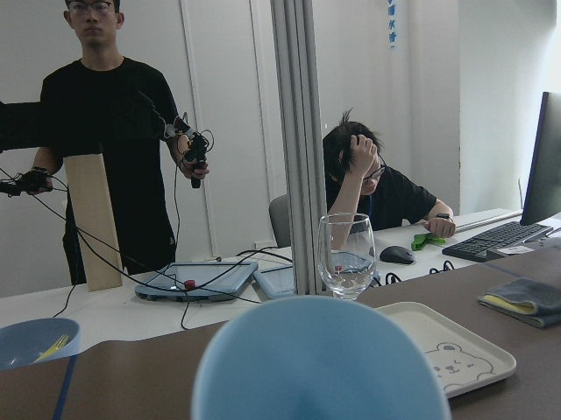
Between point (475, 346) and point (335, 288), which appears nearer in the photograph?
point (335, 288)

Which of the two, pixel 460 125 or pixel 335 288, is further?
pixel 460 125

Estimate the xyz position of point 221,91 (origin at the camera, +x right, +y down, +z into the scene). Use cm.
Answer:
(-36.5, -74.1, 249.3)

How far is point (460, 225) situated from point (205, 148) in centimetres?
99.5

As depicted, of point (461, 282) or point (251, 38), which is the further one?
point (251, 38)

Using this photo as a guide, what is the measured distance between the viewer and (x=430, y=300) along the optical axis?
28.18 inches

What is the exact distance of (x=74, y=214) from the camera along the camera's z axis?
1.14 meters

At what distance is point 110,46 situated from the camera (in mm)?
1400

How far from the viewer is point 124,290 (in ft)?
3.80

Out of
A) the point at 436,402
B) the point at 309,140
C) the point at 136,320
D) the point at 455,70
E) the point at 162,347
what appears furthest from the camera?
the point at 455,70

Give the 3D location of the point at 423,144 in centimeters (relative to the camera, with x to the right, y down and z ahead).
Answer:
(88.7, -42.1, 253.4)

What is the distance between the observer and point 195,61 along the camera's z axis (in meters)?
2.41

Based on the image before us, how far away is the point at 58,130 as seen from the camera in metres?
1.09

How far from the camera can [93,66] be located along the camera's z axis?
1419 mm

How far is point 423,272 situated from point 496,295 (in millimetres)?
437

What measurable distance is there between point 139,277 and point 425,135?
76.86 inches

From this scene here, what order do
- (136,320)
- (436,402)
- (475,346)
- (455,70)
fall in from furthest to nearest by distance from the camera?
(455,70) → (136,320) → (475,346) → (436,402)

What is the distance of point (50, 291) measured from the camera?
3.938 ft

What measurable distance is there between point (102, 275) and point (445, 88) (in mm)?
2092

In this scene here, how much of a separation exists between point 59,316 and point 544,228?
1445mm

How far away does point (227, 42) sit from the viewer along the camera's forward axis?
8.055 feet

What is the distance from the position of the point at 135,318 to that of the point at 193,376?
482 mm

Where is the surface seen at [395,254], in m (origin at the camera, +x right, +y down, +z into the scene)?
(0.344, 0.126, 1.224)
